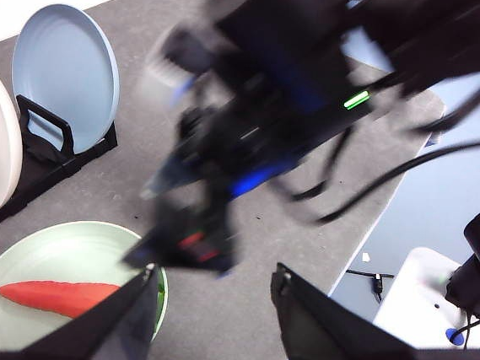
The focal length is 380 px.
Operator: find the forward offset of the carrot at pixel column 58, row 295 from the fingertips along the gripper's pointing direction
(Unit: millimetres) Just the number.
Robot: 221
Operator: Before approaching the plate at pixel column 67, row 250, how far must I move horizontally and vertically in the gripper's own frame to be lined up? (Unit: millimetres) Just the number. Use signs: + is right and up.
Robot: (-177, -145)
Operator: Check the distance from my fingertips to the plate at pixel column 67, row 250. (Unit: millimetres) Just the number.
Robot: 369
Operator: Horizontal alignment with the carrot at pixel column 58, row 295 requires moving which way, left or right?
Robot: left
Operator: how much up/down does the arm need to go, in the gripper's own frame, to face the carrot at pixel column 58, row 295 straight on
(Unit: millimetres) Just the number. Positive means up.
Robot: -159
